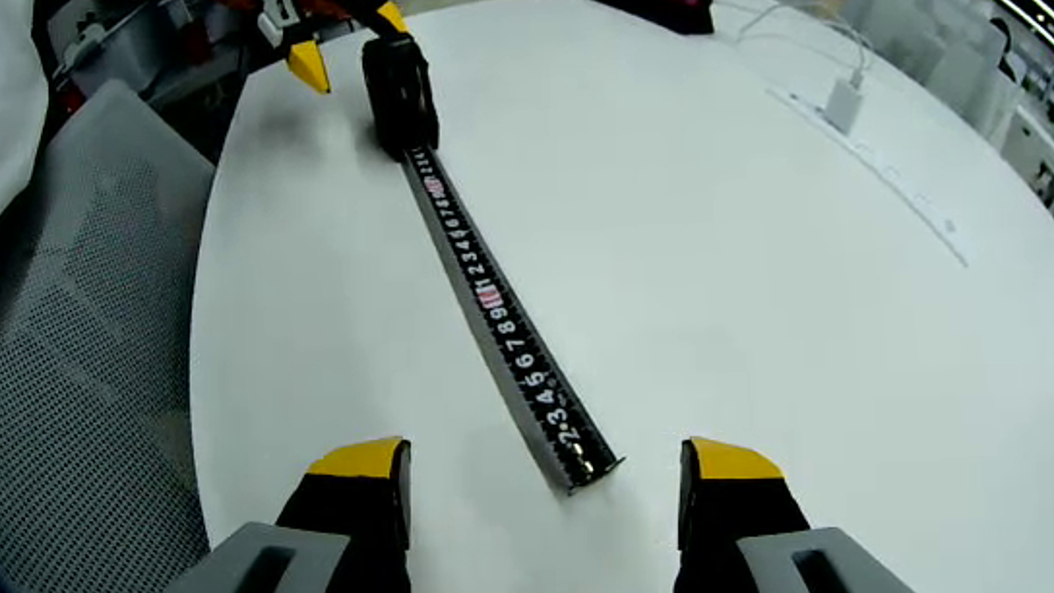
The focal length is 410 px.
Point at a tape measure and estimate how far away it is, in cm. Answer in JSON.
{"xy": [560, 433], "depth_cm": 15.5}
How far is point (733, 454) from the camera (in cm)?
8.5
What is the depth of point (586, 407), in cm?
16.9
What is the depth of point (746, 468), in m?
0.079
